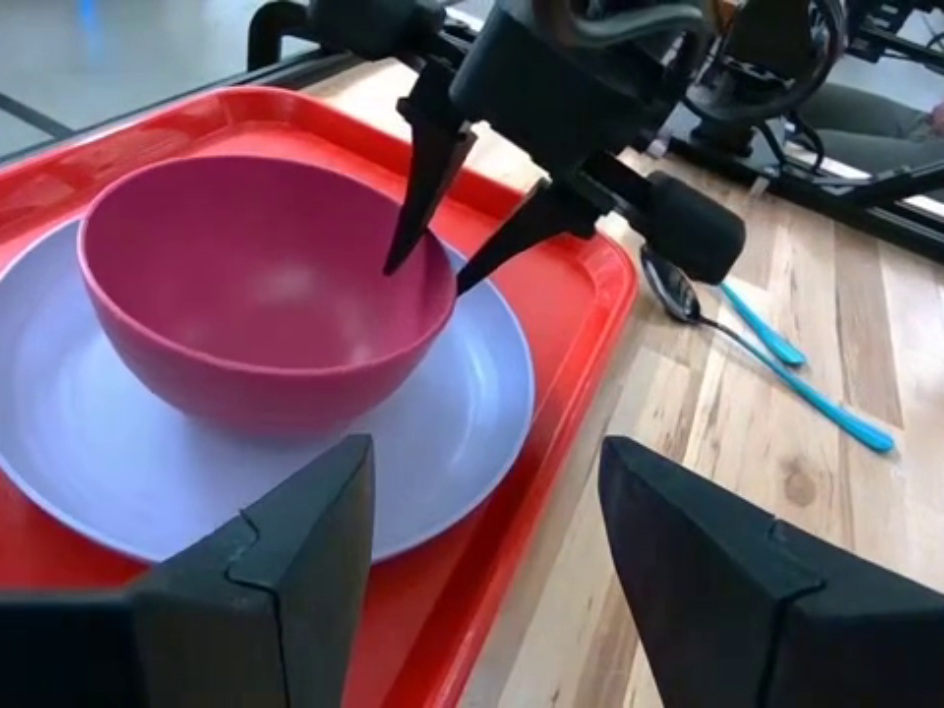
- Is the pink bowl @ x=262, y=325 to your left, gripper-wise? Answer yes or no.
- yes
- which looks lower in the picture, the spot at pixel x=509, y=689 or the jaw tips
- The spot at pixel x=509, y=689 is lower in the picture.
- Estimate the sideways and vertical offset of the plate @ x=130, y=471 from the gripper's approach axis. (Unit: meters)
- Aligning the claw with the plate @ x=130, y=471 in the gripper's frame takes 0.141 meters to the left and 0.080 meters down.
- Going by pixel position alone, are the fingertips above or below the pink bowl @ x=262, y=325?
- The fingertips appear below the pink bowl @ x=262, y=325 in the 2D image.
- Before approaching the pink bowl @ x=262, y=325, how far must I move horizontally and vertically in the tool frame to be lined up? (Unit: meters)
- Move the gripper 0.096 meters to the left and 0.034 meters down.
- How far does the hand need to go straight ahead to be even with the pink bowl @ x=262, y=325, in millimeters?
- 200 millimeters more.
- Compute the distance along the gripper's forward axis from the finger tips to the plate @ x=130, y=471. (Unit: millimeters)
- About 139 millimeters along the axis.
